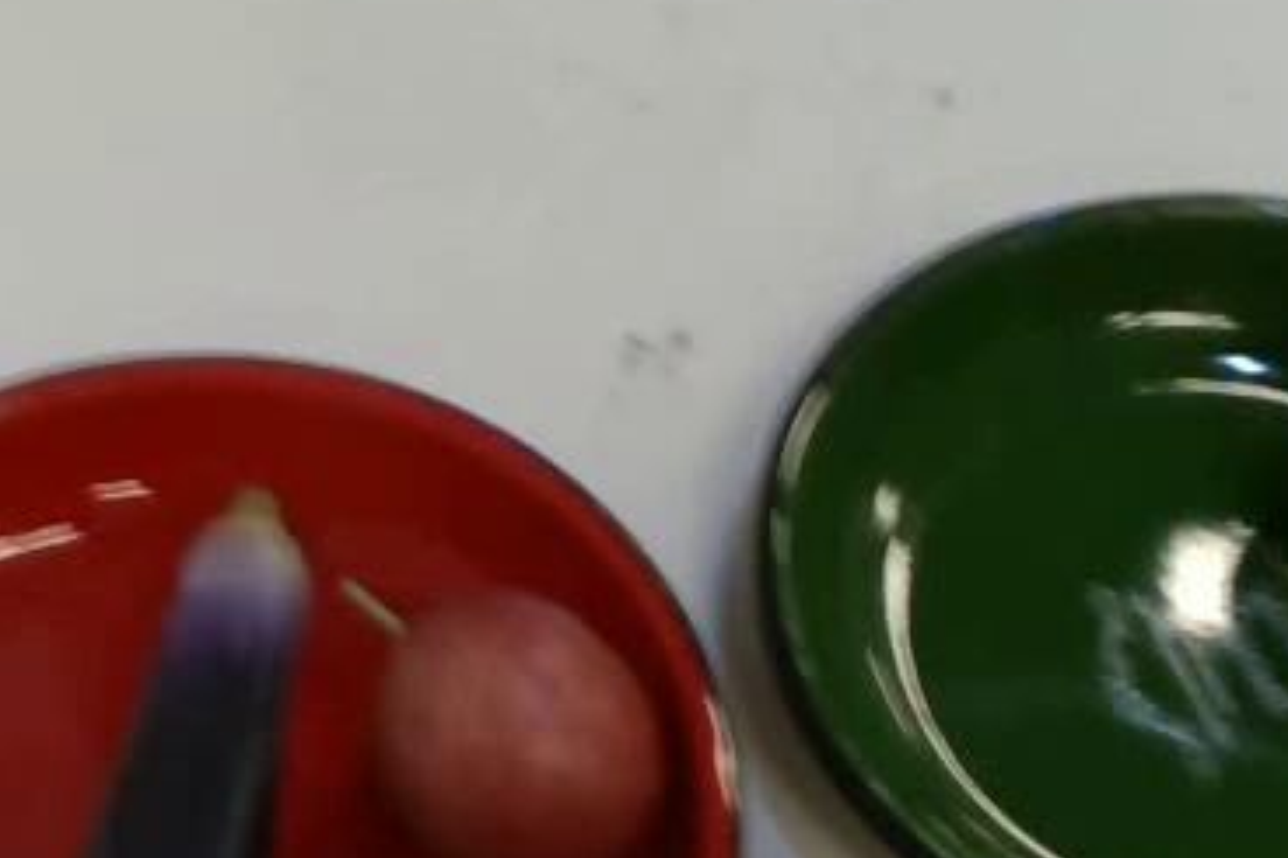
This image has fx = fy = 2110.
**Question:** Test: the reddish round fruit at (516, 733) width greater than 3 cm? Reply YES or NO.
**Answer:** YES

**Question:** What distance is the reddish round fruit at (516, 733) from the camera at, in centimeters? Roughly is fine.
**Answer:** 43 cm

